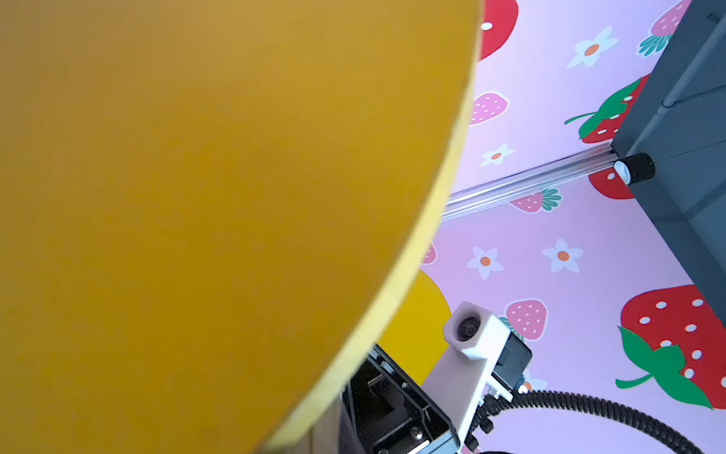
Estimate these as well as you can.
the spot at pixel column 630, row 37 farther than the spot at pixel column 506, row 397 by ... 284 millimetres
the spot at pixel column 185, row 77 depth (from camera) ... 63 millimetres
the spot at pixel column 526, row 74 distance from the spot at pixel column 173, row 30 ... 595 millimetres
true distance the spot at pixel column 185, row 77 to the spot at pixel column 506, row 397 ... 287 millimetres
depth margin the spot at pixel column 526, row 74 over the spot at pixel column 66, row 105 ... 503 millimetres
